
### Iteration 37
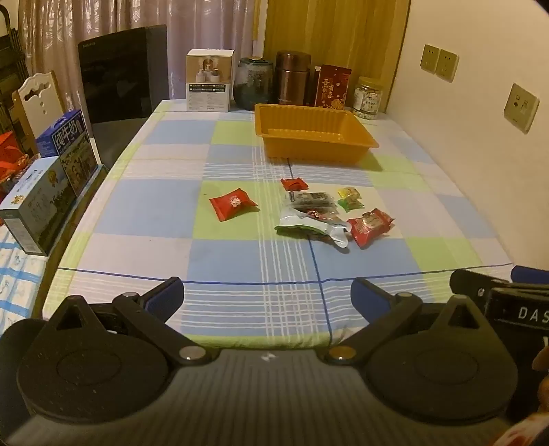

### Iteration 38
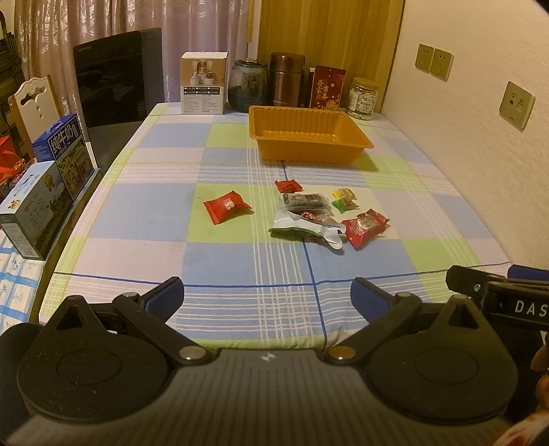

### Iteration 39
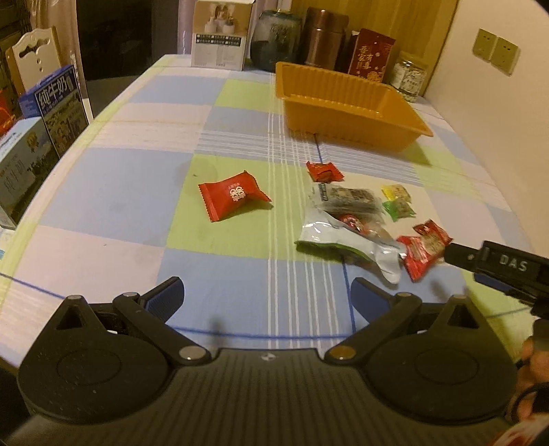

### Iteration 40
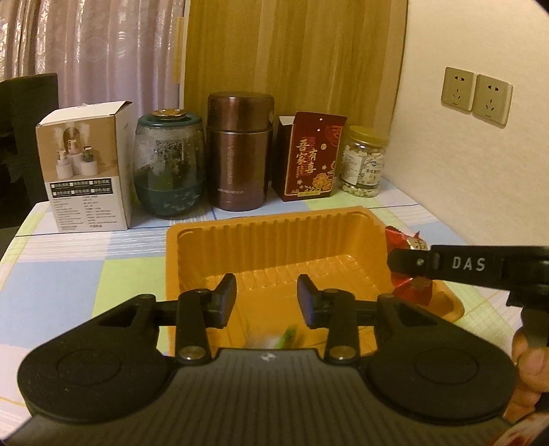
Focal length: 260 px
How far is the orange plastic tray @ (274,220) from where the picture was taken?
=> 30.7 centimeters.
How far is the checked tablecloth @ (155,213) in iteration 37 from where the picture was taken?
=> 39.1 centimeters.
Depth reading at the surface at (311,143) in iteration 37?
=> 50.6 centimeters.
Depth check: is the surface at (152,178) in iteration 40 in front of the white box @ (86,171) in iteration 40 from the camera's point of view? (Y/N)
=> N.
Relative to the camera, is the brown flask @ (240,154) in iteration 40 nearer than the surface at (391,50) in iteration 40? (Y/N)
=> Y.
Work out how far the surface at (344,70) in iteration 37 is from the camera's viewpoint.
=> 69.0 centimeters.
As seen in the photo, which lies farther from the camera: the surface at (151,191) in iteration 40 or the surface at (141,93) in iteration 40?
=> The surface at (141,93) in iteration 40.
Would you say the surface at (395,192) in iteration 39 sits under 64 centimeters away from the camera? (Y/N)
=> Y.
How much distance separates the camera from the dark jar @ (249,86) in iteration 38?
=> 69.6 centimeters.
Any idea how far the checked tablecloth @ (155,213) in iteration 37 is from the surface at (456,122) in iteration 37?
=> 76.3 centimeters.
